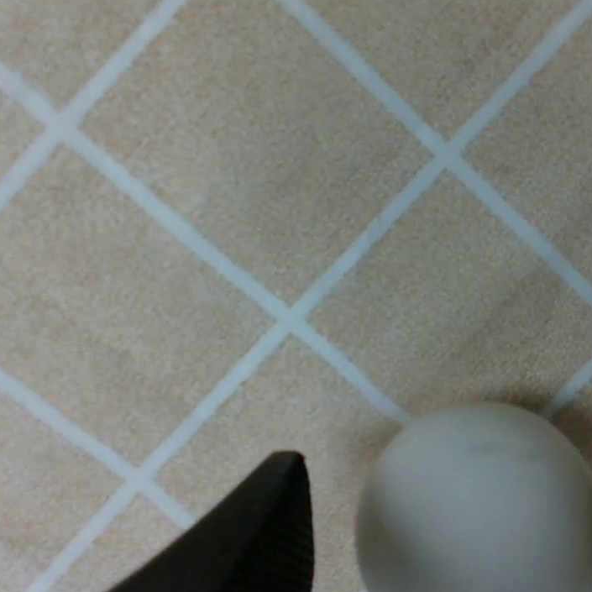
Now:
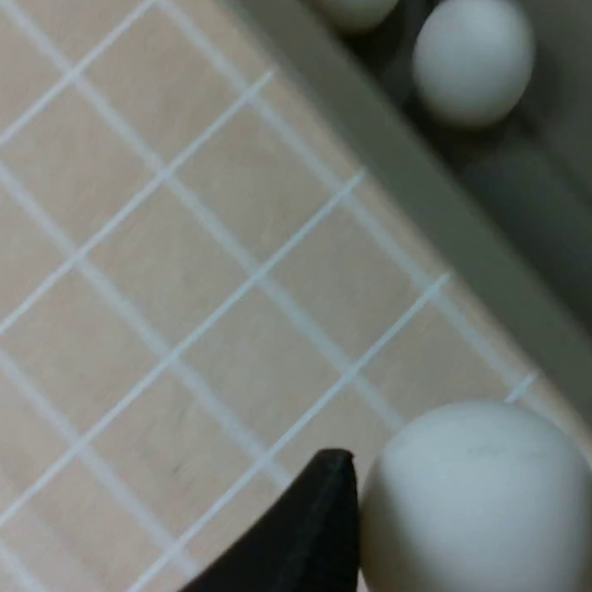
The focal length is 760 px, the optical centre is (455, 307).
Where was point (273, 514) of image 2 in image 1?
on the gripper
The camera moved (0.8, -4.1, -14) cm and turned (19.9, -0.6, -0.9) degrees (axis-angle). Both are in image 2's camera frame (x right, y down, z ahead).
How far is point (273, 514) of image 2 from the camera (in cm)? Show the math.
Match in image 1: it moves with the camera, so can't triangulate
Depth ~ 9.5 cm
